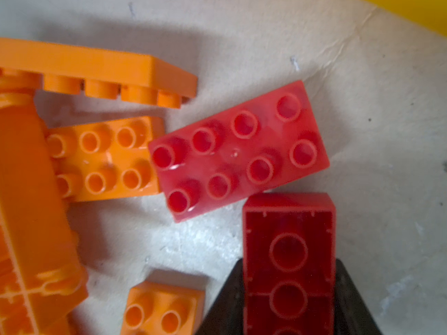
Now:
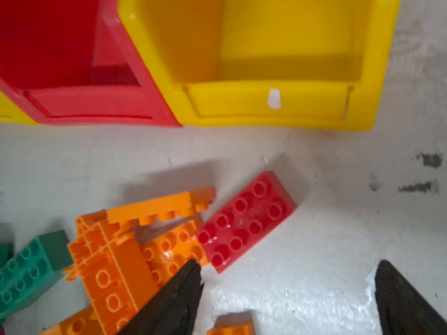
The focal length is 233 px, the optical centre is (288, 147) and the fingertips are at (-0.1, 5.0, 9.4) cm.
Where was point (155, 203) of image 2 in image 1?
[83, 57]
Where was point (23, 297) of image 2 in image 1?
out of view
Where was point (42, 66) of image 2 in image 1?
out of view
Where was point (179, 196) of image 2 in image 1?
[131, 58]
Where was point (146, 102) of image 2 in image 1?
out of view
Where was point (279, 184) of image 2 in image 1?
[312, 113]
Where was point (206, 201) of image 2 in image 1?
[179, 95]
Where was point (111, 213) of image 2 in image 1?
out of view
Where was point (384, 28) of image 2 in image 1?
out of view
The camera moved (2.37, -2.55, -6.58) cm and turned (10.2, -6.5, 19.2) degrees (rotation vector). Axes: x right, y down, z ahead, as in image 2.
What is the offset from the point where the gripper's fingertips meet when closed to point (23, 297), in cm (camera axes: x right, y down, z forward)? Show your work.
In image 1: out of view, so can't triangulate
Depth ≈ 18.4 cm
Right of the camera ≈ -21.0 cm
Down from the camera ≈ 11.2 cm
Offset = (right, down, depth) - fingertips = (-21.0, 11.2, 18.4) - (-0.1, 5.0, 9.4) = (-20.9, 6.2, 9.0) cm
Between the fingers? no
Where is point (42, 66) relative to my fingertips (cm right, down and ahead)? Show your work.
In image 1: out of view, so can't triangulate
Depth ≈ 16.7 cm
Right of the camera ≈ -17.6 cm
Down from the camera ≈ -5.5 cm
Offset = (right, down, depth) - fingertips = (-17.6, -5.5, 16.7) - (-0.1, 5.0, 9.4) = (-17.5, -10.5, 7.3) cm
Between the fingers? no
